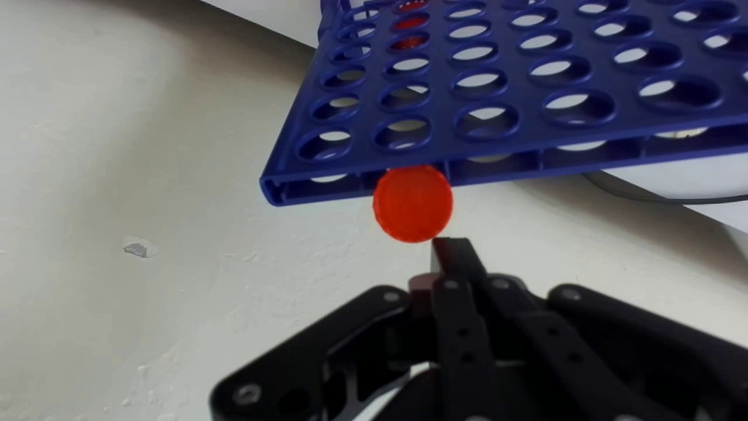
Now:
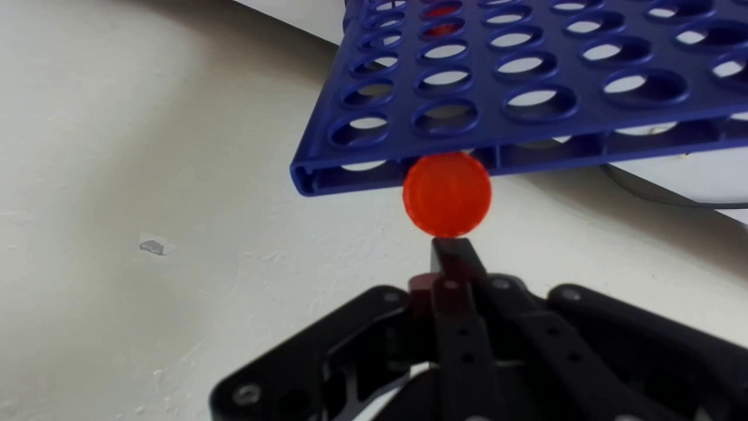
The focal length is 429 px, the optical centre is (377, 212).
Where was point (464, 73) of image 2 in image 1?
[424, 88]
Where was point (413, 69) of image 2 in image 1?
[378, 83]
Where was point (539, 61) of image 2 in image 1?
[494, 76]
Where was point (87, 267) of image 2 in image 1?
[74, 270]
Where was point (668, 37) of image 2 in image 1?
[608, 56]
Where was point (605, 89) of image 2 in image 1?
[546, 107]
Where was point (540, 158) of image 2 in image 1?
[485, 171]
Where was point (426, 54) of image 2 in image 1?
[394, 66]
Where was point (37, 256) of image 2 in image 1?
[26, 260]
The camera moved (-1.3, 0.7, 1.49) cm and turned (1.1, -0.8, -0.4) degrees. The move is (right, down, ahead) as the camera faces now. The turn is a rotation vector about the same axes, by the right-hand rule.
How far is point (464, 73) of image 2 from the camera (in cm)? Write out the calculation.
Same point in image 1: (424, 88)
Lens distortion: small
Corrected for the turn = (424, 88) rotated by (-1.1, 0.8, 0.4) degrees = (431, 97)
Disparity in x = 431 - 464 = -33 px
Pixels from centre = 431 - 377 = 54 px
Depth = (focal length * move right - pixels from centre * move ahead) / disparity = (429 * (-1.3) - 54 * 1.49) / (-33) = (-557.7 - 80.46) / (-33) = -638.16 / (-33) = 19.3 cm
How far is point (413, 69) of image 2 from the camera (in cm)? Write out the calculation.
Same point in image 1: (378, 83)
Lens distortion: small
Corrected for the turn = (378, 83) rotated by (-1.1, 0.8, 0.4) degrees = (385, 92)
Disparity in x = 385 - 413 = -28 px
Pixels from centre = 385 - 377 = 8 px
Depth = (focal length * move right - pixels from centre * move ahead) / disparity = (429 * (-1.3) - 8 * 1.49) / (-28) = (-557.7 - 11.92) / (-28) = -569.62 / (-28) = 20.3 cm
